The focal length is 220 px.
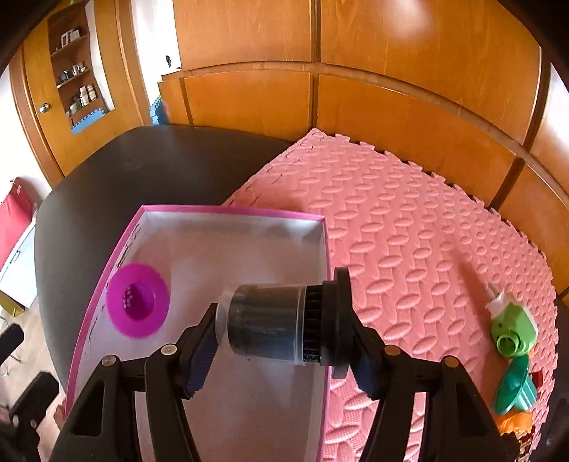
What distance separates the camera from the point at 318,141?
12.82 inches

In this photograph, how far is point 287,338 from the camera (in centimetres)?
9.2

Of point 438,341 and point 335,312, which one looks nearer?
point 335,312

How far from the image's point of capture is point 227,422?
0.11m

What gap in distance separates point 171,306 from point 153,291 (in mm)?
21

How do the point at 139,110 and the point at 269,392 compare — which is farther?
the point at 139,110

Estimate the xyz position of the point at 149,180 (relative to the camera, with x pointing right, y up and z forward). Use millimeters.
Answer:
(-242, 125, 342)

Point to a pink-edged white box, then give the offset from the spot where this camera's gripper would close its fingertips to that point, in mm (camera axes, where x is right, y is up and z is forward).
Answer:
[231,213], offset (-45, 67, 62)

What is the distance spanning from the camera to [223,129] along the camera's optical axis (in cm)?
47.0

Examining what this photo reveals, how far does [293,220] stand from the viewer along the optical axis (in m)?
0.19

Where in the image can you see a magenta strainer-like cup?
(137,304)

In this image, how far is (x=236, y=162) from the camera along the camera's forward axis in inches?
13.72

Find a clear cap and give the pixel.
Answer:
(274, 325)

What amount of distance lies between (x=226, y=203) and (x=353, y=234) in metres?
0.14

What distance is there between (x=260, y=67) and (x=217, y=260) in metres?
0.39

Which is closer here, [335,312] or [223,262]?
[335,312]

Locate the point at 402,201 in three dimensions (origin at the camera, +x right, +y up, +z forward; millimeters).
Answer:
(155, 59, 243)

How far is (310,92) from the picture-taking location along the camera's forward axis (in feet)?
1.04

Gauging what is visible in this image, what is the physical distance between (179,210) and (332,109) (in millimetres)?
309

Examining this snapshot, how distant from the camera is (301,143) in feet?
1.06

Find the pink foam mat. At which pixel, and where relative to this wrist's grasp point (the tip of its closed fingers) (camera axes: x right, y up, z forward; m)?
(408, 220), offset (0.149, 0.069, 0.094)
